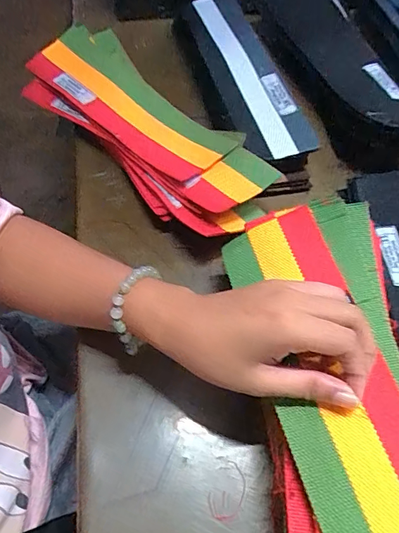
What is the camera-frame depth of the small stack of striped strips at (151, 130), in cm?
46.6
